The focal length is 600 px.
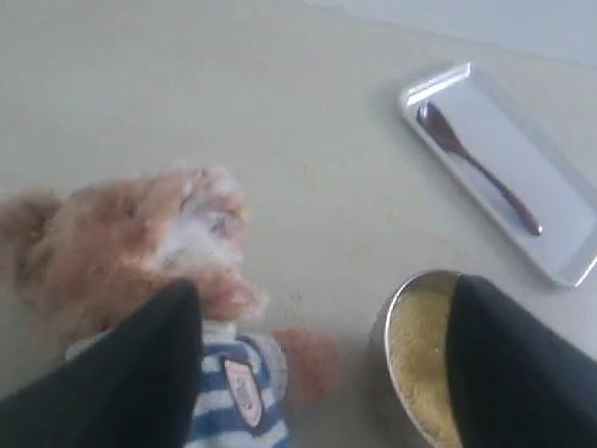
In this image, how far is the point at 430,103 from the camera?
2.186 feet

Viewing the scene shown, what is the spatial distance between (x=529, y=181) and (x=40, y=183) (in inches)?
19.93

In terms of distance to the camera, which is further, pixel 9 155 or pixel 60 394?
pixel 9 155

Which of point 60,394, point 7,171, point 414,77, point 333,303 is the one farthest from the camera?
point 414,77

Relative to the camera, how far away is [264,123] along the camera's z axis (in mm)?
541

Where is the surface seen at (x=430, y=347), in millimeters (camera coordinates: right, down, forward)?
(93, 87, 427)

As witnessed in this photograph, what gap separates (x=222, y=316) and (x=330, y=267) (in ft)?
0.619

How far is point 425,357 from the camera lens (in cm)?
42.0

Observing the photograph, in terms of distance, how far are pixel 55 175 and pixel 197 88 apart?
156 mm

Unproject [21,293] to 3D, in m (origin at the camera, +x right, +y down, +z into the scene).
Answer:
(-0.139, 0.035, 0.316)

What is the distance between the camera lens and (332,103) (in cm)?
60.2

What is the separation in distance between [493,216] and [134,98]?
0.363 m

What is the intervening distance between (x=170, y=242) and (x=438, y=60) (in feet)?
1.763

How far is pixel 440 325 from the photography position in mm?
440

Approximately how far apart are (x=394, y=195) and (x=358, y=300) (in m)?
0.132

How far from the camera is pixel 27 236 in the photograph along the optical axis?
32.0 centimetres

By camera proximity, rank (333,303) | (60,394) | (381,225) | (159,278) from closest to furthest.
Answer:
1. (60,394)
2. (159,278)
3. (333,303)
4. (381,225)

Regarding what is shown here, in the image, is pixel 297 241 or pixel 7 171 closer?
pixel 7 171

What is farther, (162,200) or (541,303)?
(541,303)

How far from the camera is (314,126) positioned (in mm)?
569

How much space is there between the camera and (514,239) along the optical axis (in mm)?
598

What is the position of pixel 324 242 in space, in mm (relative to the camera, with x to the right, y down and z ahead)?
(21, 15, 492)

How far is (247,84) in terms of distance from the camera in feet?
1.840
